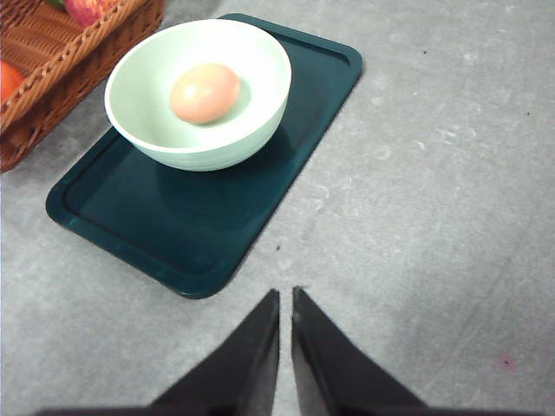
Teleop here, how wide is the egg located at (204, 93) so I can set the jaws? 5.7 cm
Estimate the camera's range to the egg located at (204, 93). 30.1 cm
